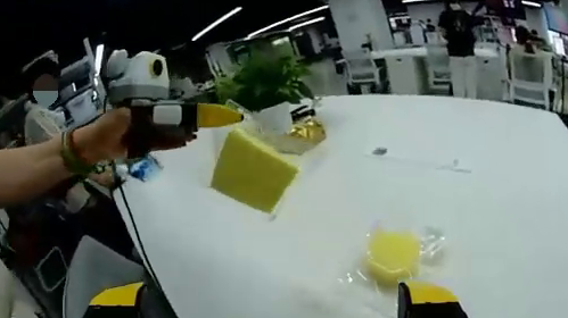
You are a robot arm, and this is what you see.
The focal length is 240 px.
The estimated width of the yellow silicone block at 252,174 is 83 millimeters.
The distance from the camera to the yellow silicone block at 252,174 is 265 millimeters.
The potted plant at 266,83 is at a depth of 799 millimeters.
